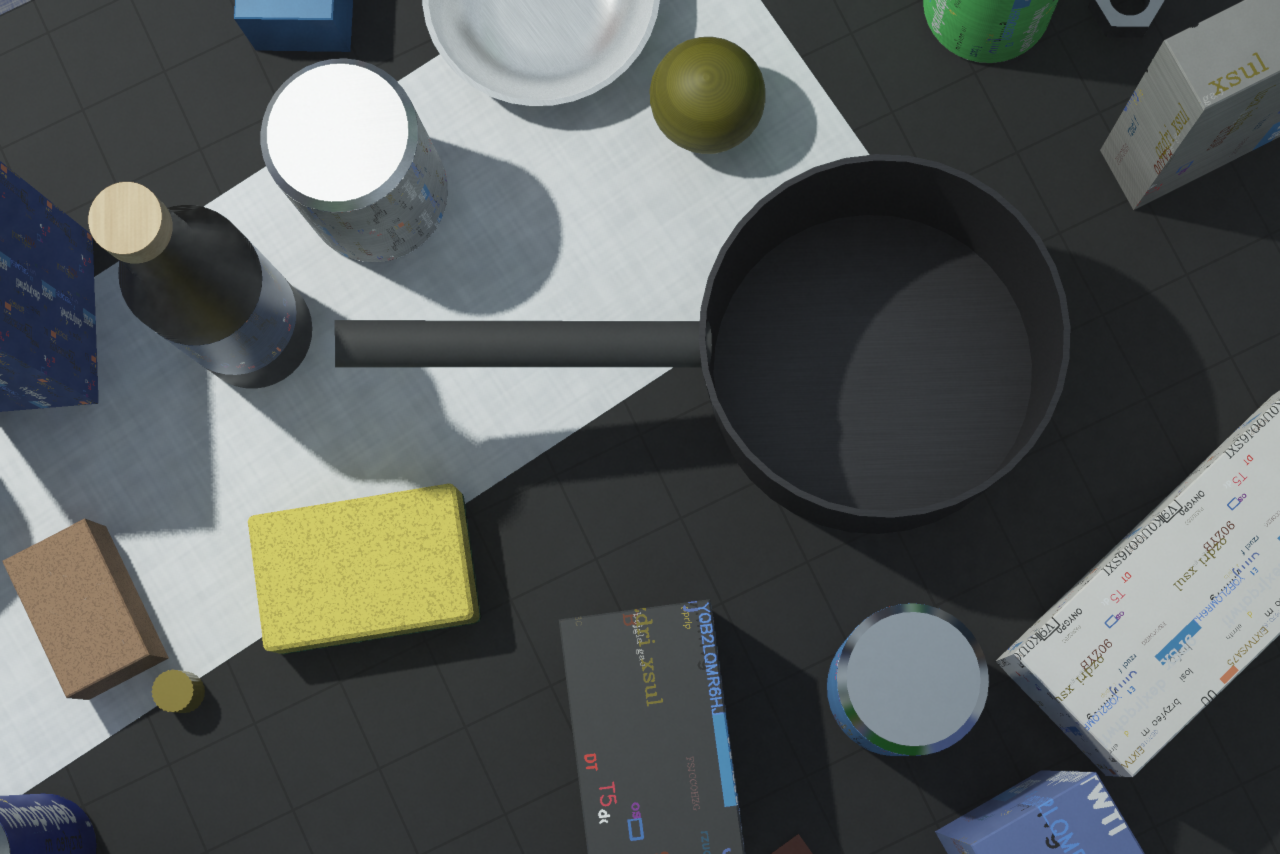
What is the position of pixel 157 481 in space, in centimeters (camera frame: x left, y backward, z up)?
(24.5, -108.4, -2.8)

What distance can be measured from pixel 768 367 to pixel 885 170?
0.123 metres

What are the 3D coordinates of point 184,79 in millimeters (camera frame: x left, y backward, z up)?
(238, -1117, 181)

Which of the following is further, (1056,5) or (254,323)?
(1056,5)

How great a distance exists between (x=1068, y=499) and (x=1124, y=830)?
0.229 meters

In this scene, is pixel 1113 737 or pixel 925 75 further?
pixel 925 75

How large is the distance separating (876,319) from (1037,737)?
0.221 m

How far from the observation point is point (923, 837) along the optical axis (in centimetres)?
103.9

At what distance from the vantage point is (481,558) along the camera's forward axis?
107.0 cm

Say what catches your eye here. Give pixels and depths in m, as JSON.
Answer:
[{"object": "sponge", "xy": [363, 569], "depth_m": 1.037}, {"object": "cap", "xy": [178, 691], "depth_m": 1.044}]

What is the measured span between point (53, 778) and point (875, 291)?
0.477 metres

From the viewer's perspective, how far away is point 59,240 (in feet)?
3.435

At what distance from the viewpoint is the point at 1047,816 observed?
874mm

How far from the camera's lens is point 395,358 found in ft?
3.176

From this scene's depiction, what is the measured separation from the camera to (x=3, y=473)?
3.571ft

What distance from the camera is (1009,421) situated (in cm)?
106.4

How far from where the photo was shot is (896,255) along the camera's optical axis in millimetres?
1079
